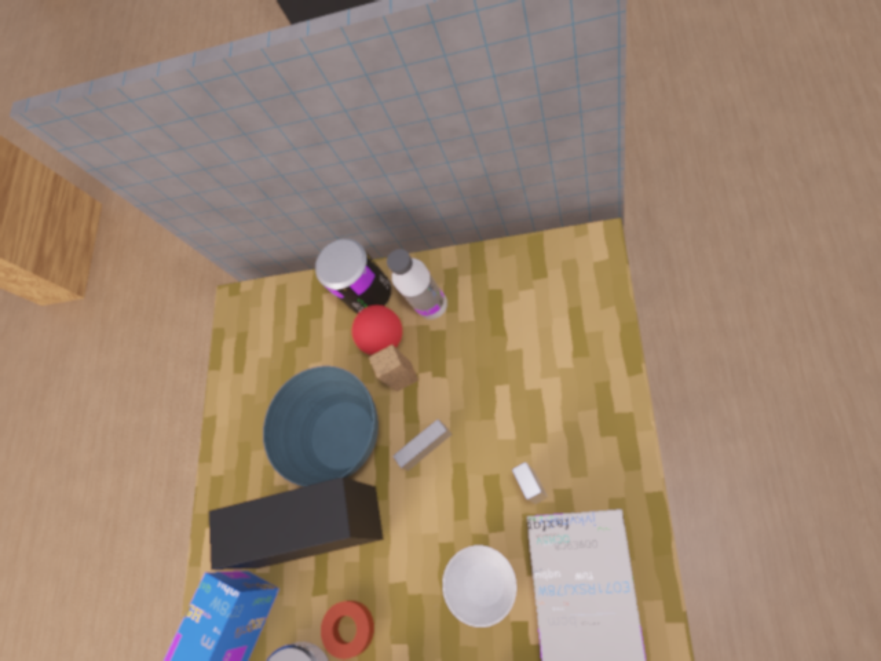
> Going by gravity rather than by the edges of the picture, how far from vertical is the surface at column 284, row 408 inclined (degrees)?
About 16 degrees.
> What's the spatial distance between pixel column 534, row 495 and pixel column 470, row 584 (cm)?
About 15.0 centimetres.
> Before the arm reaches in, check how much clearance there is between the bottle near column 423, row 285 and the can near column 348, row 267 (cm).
About 4.1 centimetres.
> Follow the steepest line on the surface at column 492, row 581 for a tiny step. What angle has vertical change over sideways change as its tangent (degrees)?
About 0 degrees.
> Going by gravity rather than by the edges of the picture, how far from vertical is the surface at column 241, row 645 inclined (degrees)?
About 0 degrees.
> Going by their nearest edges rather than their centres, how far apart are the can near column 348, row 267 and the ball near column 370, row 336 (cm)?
About 0.8 centimetres.
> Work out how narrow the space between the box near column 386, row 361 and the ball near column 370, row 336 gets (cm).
About 1.5 centimetres.
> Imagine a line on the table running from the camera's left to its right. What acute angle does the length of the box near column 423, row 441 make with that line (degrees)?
About 37 degrees.
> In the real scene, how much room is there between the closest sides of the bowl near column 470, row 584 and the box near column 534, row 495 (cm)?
About 6.9 centimetres.
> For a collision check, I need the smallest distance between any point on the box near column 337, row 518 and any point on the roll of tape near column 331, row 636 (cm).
About 6.2 centimetres.
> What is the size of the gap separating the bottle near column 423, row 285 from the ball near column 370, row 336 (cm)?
About 2.4 centimetres.
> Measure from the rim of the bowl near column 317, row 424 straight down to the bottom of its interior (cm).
About 7.7 centimetres.
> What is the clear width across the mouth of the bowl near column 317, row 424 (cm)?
About 15.1 centimetres.
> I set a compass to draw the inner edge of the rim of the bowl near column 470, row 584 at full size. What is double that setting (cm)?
About 8.3 centimetres.
